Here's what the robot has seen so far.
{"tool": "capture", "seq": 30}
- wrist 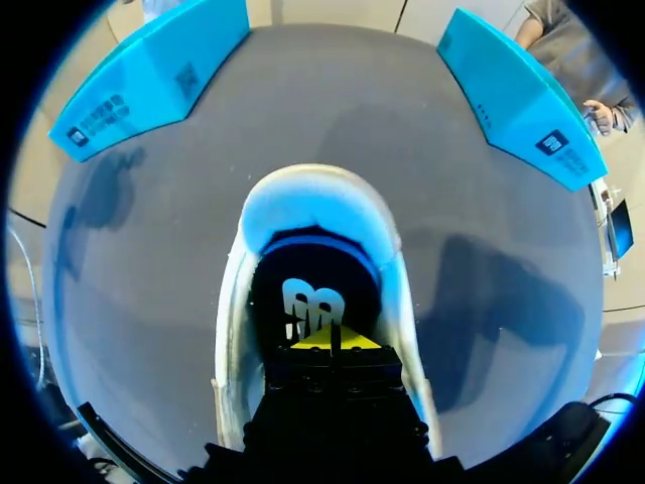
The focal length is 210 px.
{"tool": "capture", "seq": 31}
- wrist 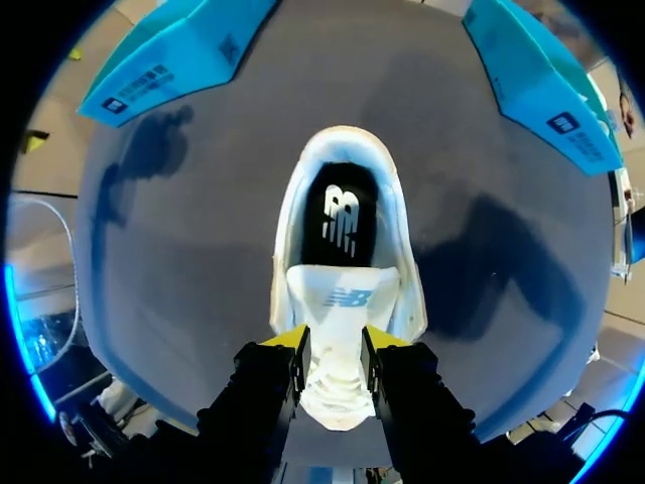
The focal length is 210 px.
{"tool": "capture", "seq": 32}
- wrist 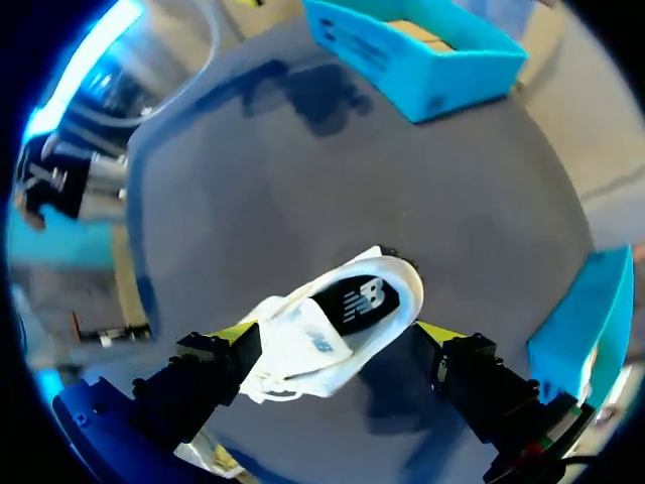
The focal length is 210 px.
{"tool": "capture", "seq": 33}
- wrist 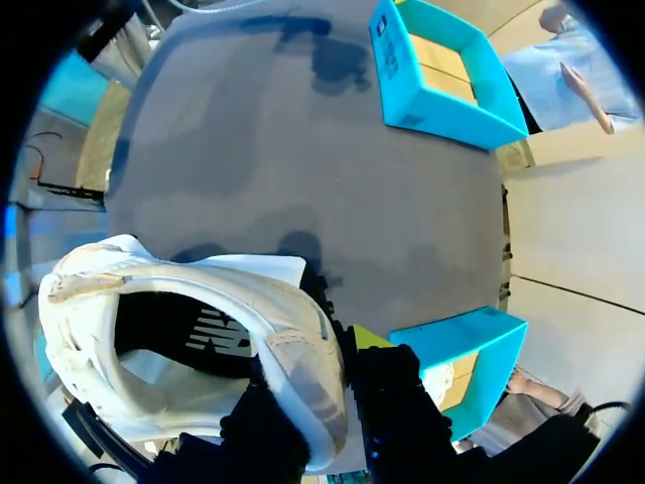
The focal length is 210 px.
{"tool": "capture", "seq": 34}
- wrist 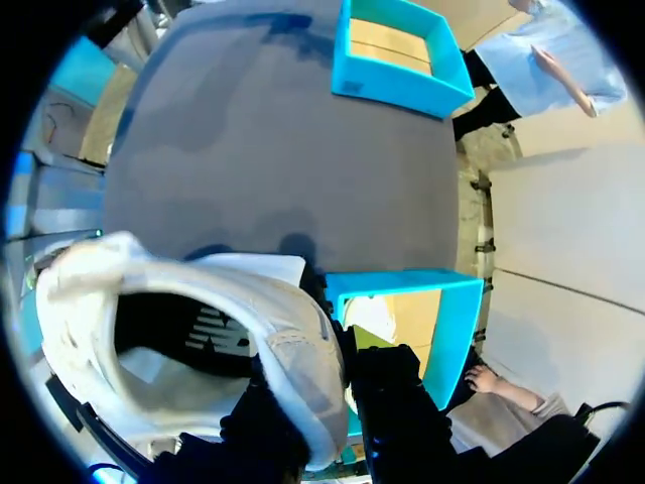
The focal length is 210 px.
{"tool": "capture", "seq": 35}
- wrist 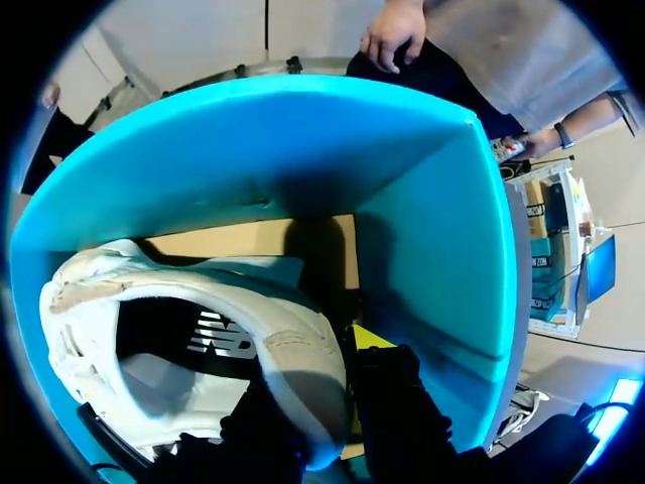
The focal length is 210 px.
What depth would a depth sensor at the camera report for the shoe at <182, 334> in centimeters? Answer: About 10.9 centimetres
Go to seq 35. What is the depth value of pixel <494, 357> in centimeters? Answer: About 4.7 centimetres
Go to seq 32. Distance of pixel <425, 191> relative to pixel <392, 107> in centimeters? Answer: About 15.7 centimetres
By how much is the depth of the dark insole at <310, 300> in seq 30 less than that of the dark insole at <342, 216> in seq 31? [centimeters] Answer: 7.8 centimetres
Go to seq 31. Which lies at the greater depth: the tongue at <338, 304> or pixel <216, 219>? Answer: Pixel <216, 219>
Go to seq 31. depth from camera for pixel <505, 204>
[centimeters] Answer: About 21.2 centimetres
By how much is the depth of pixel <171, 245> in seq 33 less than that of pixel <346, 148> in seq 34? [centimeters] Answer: 10.6 centimetres
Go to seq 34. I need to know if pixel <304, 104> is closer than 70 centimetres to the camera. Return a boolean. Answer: True
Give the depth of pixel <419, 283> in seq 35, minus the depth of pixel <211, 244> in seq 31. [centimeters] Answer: -13.0 centimetres
